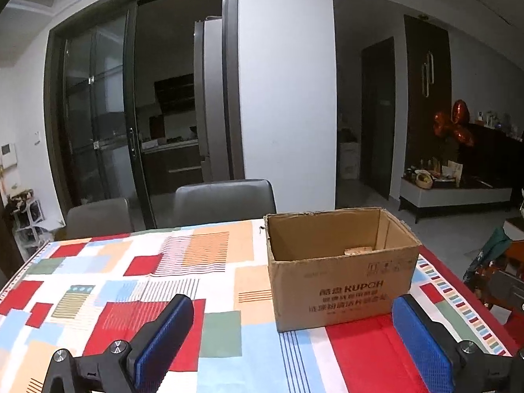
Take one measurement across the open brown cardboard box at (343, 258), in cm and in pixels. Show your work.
Actual span ≈ 20.3 cm
Edge pixels: (339, 209), (350, 321)
Span in the image = sqrt((350 - 339)^2 + (321 - 209)^2) = 113 px
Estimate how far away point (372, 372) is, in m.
0.297
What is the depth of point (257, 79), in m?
1.204
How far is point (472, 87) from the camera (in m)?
2.040
